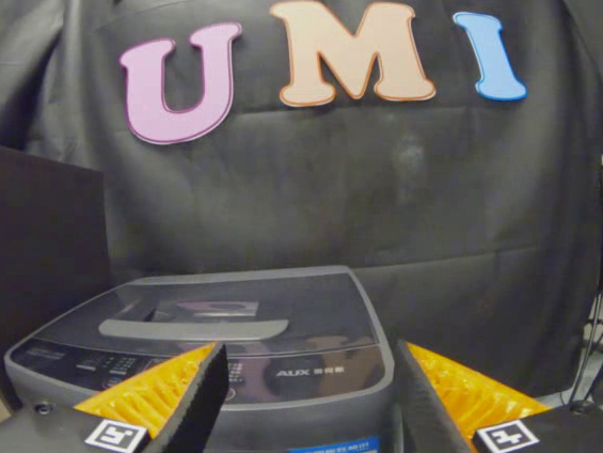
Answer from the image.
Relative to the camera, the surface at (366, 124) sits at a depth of 642 millimeters.
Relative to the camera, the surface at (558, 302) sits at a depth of 697 millimeters.
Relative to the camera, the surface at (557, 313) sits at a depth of 705 millimeters.
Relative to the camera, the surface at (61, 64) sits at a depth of 669 millimeters.
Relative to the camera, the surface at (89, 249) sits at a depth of 458 millimeters.
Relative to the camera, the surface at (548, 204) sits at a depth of 652 millimeters.
